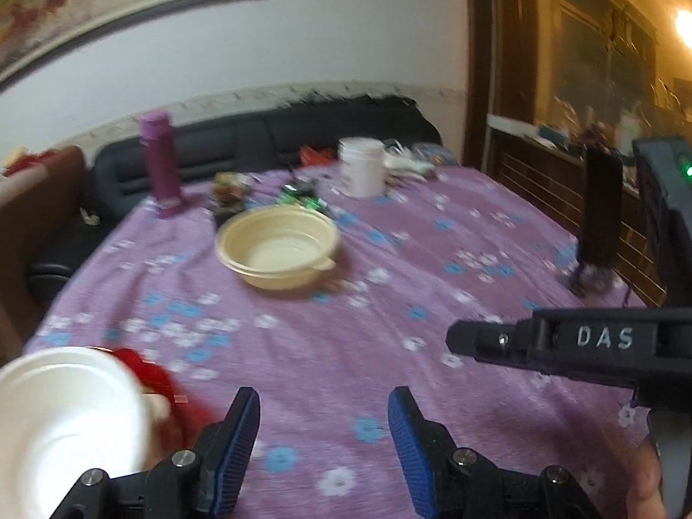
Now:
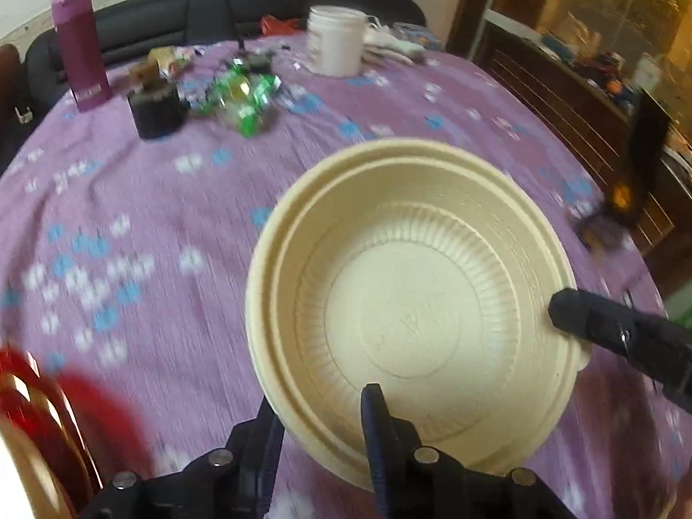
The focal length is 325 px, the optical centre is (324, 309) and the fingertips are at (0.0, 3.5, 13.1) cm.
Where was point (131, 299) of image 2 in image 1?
[219, 344]
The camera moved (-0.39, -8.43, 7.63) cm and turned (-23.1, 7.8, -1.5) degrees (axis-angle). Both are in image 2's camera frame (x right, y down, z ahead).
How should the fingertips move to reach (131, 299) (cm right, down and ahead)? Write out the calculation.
In image 1: (219, 344)
Lens distortion: large, but it mostly cancels out here
With the camera's turn undone = (219, 344) rotated by (23.1, -7.8, 1.5) degrees = (162, 204)
Shift in y = 204 - 299 = -95 px
Pixels from centre = 204 - 309 = -105 px
Depth = (focal length * move down - pixels from centre * move ahead) / shift = (325 * (-8.43) - (-105) * 7.63) / (-95) = (-2739.75 - (-801.15)) / (-95) = -1938.6 / (-95) = 20.4 cm
Right of the camera ~ -13.9 cm
Down from the camera ~ -0.7 cm
From the fingertips = (right, down, depth) - fingertips = (-13.9, -0.7, 20.4) - (0.0, 3.5, 13.1) = (-13.9, -4.2, 7.3) cm
Would the fingertips close on that exact spot? no
